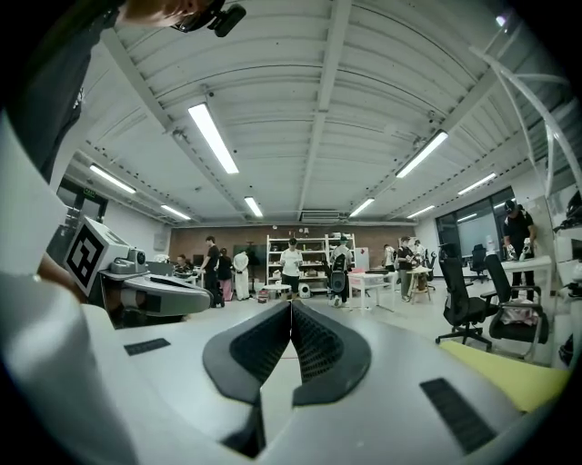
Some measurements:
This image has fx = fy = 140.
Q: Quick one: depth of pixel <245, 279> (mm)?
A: Close to 3782 millimeters.
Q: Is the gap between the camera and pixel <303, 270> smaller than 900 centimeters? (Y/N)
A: Y
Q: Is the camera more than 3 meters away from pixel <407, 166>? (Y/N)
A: N
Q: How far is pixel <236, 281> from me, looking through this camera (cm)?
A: That's 371.5 centimeters.
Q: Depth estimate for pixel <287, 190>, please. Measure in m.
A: Approximately 3.426 meters.
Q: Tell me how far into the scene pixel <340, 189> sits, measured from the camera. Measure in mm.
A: Close to 3406 millimeters.
